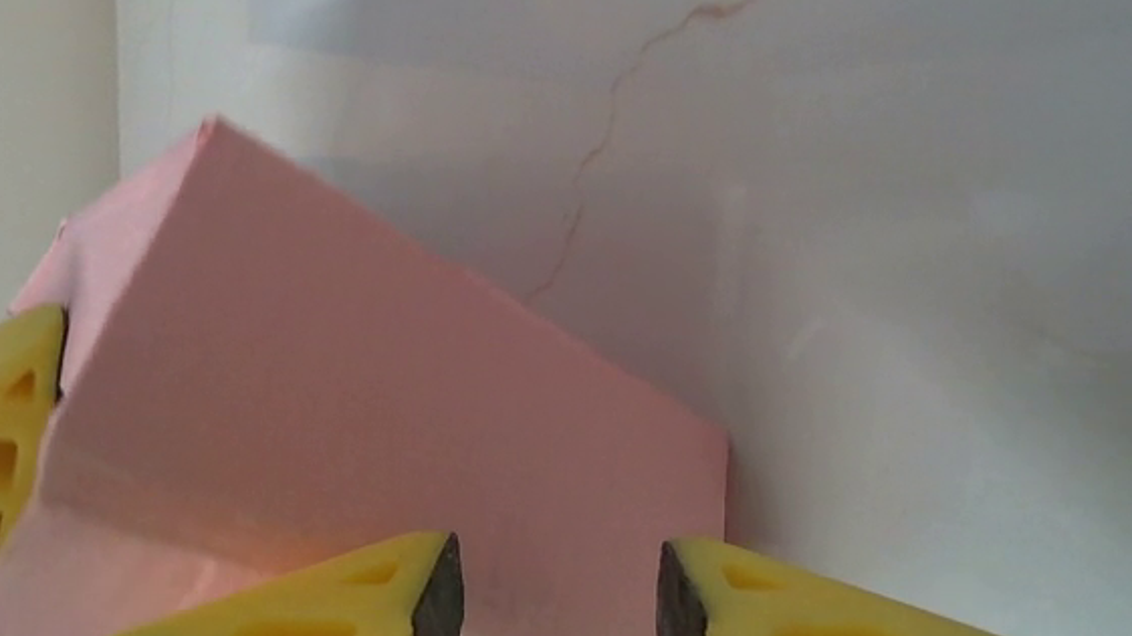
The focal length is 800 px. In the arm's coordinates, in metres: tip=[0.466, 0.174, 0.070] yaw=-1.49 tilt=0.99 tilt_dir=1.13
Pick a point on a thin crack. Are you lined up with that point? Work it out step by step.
Thin crack: pixel (711, 13)
Going straight down, the gripper lands at: (830, 490)
Error right in the picture ≈ -0.025 m
Error up in the picture ≈ 0.081 m
Picture right, in the arm's axes = (cos(yaw), sin(yaw)) = (cos(-1.49), sin(-1.49)) = (0.081, -0.997)
Picture up, in the arm's axes = (-sin(yaw), cos(yaw)) = (0.997, 0.081)
Move = error right × picture right + error up × picture up = -0.025 × (0.081, -0.997) + 0.081 × (0.997, 0.081) = (0.079, 0.031) m
Target = tip + move = (0.466, 0.174) + (0.079, 0.031) = (0.545, 0.205) m
Distance to move = √(0.079² + 0.031²) = 0.085 m
Lined up (within 0.02 m)? 0.085 ≥ 0.02, so no
